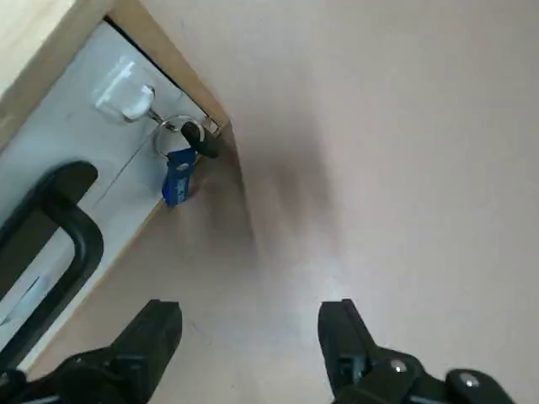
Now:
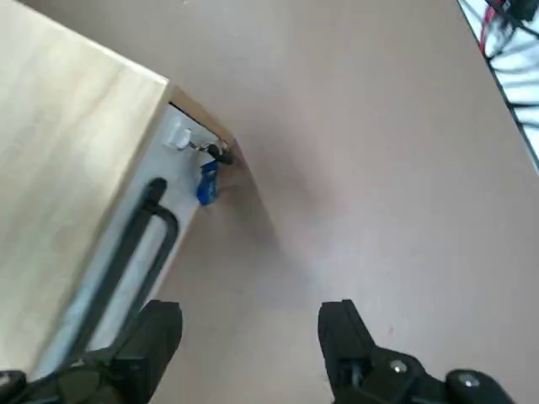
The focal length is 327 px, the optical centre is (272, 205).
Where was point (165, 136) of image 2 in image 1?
[98, 89]
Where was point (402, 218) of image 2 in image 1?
[428, 269]
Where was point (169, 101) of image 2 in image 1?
[106, 14]
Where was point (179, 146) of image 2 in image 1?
[128, 113]
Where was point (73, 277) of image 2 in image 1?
out of view
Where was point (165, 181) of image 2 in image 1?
[95, 169]
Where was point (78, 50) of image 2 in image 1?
out of view
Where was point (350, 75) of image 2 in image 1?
[399, 66]
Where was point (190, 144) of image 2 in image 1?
[151, 113]
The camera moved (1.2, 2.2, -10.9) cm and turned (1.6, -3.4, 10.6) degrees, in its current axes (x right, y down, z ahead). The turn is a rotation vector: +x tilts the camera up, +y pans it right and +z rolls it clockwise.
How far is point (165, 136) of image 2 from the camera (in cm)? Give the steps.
In image 1: (98, 89)
Lens distortion: small
Without the rotation = (98, 89) rotated by (-1.6, 3.4, -10.6) degrees = (107, 133)
Parallax in x = 107 - 165 = -58 px
Pixels from centre = 107 - 272 = -165 px
Depth = (focal length · move right - pixels from centre · move ahead) / parallax = (327 · 1.2 - (-165) · (-10.9)) / (-58) = (392.4 - 1798.5) / (-58) = -1406.1 / (-58) = 24.2 cm
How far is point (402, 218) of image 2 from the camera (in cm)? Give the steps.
In image 1: (428, 269)
Lens distortion: small
Without the rotation = (428, 269) rotated by (-1.6, 3.4, -10.6) degrees = (464, 248)
Parallax in x = 464 - 402 = 62 px
Pixels from centre = 464 - 272 = 192 px
Depth = (focal length · move right - pixels from centre · move ahead) / parallax = (327 · 1.2 - 192 · (-10.9)) / 62 = (392.4 - (-2092.8)) / 62 = 2485.2 / 62 = 40.1 cm
